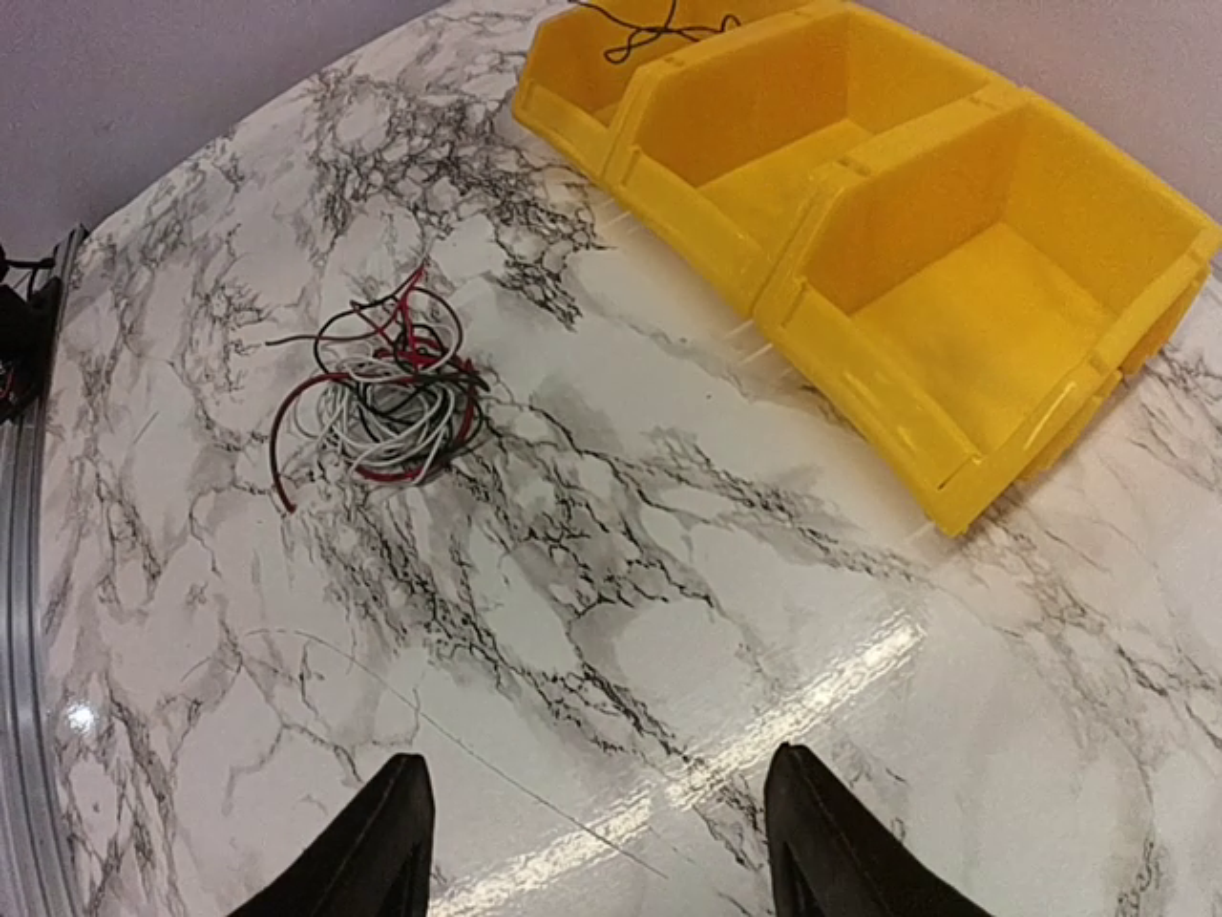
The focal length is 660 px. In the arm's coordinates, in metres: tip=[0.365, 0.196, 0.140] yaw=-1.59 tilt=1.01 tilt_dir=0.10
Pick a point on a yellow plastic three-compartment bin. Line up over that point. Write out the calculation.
Yellow plastic three-compartment bin: at (961, 262)
Going straight down, the gripper lands at: (675, 799)
Gap right in the picture ~ 0.161 m
Gap up in the picture ~ 0.220 m
Picture right, in the arm's axes = (cos(yaw), sin(yaw)) = (cos(-1.59), sin(-1.59)) = (-0.019, -1.000)
Picture up, in the arm's axes = (-sin(yaw), cos(yaw)) = (1.000, -0.019)
Move = gap right * picture right + gap up * picture up = 0.161 * (-0.019, -1.000) + 0.220 * (1.000, -0.019) = (0.217, -0.165) m
Target = tip + move = (0.365, 0.196) + (0.217, -0.165) = (0.582, 0.031) m
Distance to move = sqrt(0.217**2 + (-0.165)**2) = 0.273 m
Lined up to begin with (within 0.02 m)? 0.273 >= 0.02, so no
